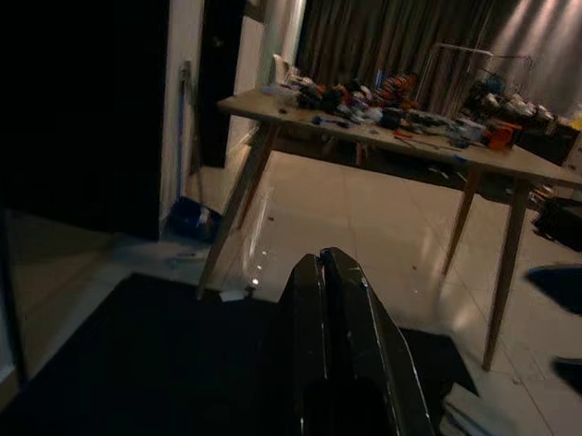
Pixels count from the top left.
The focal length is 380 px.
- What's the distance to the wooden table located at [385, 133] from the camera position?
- approx. 111.2 centimetres
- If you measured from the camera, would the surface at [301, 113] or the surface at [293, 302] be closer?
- the surface at [293, 302]
